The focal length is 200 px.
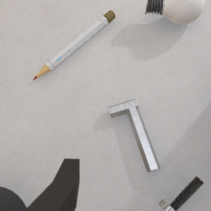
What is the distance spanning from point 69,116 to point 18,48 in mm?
88

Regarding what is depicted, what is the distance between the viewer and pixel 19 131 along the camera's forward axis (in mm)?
158

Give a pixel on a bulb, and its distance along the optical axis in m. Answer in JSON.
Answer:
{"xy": [176, 9], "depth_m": 0.156}

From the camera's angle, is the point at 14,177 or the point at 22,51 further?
the point at 22,51

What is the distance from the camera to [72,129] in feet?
0.506

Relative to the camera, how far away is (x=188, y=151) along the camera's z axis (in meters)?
0.142

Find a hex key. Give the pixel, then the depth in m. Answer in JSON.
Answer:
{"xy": [137, 132], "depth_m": 0.141}

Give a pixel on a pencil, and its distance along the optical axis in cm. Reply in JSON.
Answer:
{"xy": [76, 43], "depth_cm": 17.1}

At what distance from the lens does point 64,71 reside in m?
0.172

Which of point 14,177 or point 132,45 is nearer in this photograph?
point 14,177

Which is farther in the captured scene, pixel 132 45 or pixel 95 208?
pixel 132 45

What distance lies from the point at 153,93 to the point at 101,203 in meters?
0.089

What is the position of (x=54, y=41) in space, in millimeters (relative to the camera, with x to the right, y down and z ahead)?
(-49, -60, 183)

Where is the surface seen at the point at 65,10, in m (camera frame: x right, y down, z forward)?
(-0.040, -0.094, 0.193)

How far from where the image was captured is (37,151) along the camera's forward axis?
0.152 metres

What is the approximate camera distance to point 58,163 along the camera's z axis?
0.483 ft

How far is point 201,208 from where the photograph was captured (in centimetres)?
13.0

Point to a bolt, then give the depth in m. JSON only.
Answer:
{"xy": [182, 195], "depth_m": 0.126}

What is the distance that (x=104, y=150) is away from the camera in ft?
0.483

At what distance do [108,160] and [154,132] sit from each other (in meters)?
0.040
